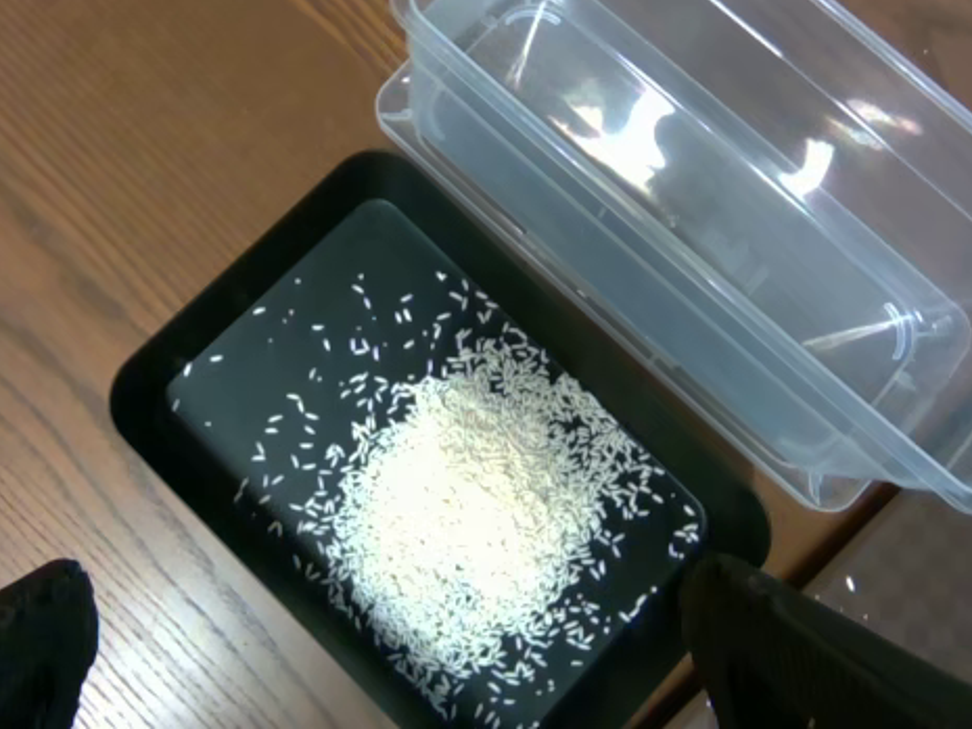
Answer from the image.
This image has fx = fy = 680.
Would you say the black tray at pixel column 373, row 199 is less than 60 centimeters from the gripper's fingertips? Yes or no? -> Yes.
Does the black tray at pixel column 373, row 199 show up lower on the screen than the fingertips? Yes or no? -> No.
